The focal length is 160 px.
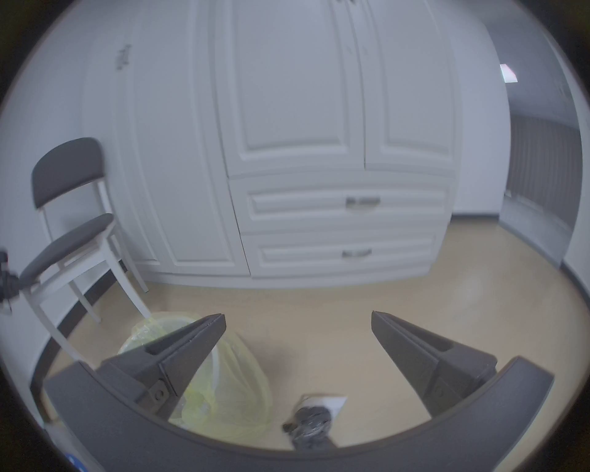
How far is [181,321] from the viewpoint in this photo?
24.5 cm

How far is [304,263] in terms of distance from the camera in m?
0.57

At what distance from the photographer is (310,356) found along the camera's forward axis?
390mm

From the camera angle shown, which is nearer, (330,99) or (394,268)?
(330,99)

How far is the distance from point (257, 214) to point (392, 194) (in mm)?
430

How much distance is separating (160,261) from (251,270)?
455mm

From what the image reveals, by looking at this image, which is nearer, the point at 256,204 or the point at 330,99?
the point at 330,99

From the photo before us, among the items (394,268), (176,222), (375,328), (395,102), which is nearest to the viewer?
(375,328)

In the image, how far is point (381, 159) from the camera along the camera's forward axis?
399mm

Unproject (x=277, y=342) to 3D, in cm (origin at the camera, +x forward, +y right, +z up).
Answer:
(43.7, -5.3, -32.8)

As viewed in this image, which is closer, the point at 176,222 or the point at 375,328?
the point at 375,328

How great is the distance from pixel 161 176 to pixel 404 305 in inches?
38.73

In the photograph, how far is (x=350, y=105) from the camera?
335 millimetres

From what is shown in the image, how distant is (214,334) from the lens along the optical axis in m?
0.08

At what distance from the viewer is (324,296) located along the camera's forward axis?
0.60 meters

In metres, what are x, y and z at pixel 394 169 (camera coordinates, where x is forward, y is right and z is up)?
(0.409, 0.300, 0.199)

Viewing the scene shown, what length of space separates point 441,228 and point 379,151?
1.342 ft

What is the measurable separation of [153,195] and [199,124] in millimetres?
311

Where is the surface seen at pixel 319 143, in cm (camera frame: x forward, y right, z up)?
(38.7, 6.7, 24.9)

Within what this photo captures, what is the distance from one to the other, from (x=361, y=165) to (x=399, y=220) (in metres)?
0.24

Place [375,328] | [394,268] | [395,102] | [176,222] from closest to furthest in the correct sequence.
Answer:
[375,328]
[395,102]
[176,222]
[394,268]

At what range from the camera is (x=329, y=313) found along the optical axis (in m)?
0.52

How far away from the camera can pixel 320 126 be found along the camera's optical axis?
36.7cm
